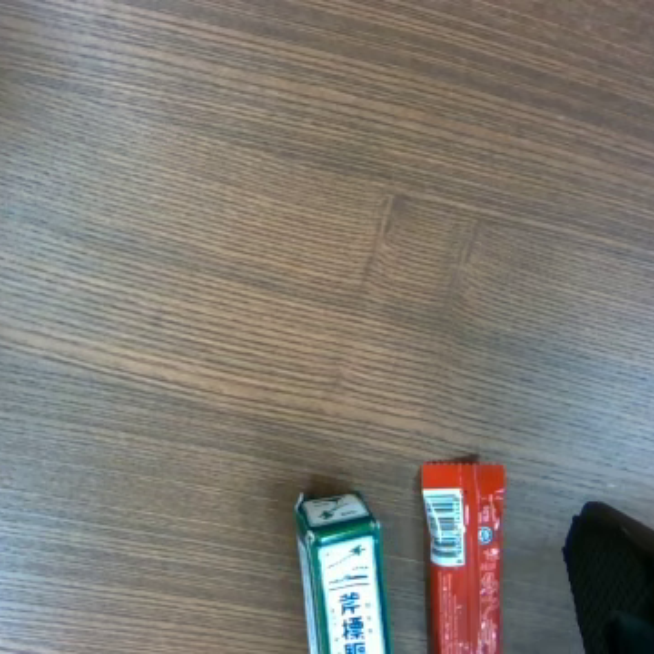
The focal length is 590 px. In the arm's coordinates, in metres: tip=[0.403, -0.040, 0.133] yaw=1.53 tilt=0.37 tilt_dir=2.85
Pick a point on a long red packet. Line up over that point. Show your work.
Long red packet: pixel (460, 564)
Going straight down, the gripper lands at: (241, 377)
Error right in the picture ≈ 0.092 m
Error up in the picture ≈ -0.078 m
Picture right, in the arm's axes = (cos(yaw), sin(yaw)) = (cos(1.53), sin(1.53)) = (0.041, 0.999)
Picture up, in the arm's axes = (-sin(yaw), cos(yaw)) = (-0.999, 0.041)
Move = error right × picture right + error up × picture up = 0.092 × (0.041, 0.999) + (-0.078) × (-0.999, 0.041) = (0.082, 0.089) m
Goal = tip + move = (0.403, -0.040) + (0.082, 0.089) = (0.485, 0.049) m
Length of the move = √(0.082² + 0.089²) = 0.121 m
Lined up before the move (within 0.02 m)? 0.121 ≥ 0.02, so no
